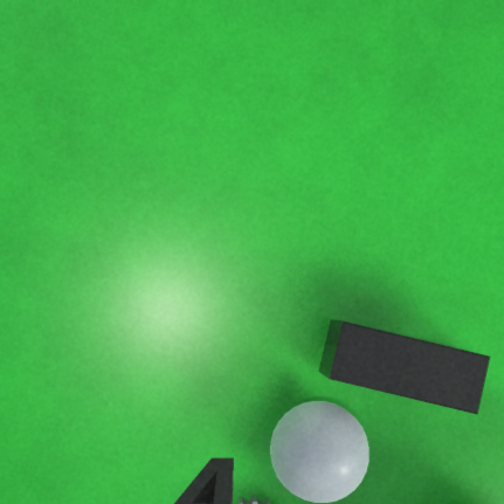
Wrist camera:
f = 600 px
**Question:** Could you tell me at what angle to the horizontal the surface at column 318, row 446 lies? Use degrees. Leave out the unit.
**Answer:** 21

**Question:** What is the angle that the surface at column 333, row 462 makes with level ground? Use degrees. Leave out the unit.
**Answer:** 8

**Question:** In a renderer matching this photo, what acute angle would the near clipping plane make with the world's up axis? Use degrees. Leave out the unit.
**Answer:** 84

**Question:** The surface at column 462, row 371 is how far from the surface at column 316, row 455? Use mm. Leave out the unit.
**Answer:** 96

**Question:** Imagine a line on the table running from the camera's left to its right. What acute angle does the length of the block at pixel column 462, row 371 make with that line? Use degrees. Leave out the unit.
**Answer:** 13

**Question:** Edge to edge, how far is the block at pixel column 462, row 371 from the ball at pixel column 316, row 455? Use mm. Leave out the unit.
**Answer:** 14

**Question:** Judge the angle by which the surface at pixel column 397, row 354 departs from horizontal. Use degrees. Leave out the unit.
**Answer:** 0

